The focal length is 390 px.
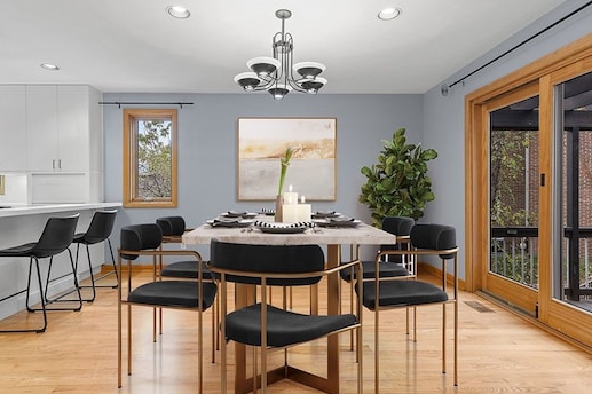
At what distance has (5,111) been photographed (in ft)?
15.8

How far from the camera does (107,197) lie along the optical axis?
17.3 ft

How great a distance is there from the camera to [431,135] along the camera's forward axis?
5.31m

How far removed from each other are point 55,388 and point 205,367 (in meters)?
0.83

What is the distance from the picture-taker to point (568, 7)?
2.81m

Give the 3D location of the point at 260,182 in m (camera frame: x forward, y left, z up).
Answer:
(5.38, 0.50, 0.20)

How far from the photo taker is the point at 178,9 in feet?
9.22

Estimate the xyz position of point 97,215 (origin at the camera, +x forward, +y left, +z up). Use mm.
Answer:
(3892, 2036, -192)

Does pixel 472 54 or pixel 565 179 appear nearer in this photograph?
pixel 565 179

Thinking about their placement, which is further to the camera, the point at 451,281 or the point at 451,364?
the point at 451,281

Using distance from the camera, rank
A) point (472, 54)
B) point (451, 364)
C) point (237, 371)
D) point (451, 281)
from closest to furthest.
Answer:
point (237, 371) < point (451, 364) < point (472, 54) < point (451, 281)

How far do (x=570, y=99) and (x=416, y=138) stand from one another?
2.58 m

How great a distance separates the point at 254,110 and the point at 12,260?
3.31 metres

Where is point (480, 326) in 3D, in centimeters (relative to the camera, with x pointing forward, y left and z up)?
(319, -149, -105)

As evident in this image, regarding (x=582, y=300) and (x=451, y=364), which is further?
(x=582, y=300)

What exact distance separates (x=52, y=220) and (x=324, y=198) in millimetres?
3376

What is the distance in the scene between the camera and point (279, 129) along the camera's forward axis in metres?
5.35

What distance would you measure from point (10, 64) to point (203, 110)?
7.26 feet

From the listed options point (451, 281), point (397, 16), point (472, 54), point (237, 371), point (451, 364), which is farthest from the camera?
point (451, 281)

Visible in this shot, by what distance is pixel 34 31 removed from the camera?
3.20 m

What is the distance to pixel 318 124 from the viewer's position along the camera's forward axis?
5.41 meters

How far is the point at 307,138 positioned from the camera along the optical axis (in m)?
5.40

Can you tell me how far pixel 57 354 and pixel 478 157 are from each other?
421 cm
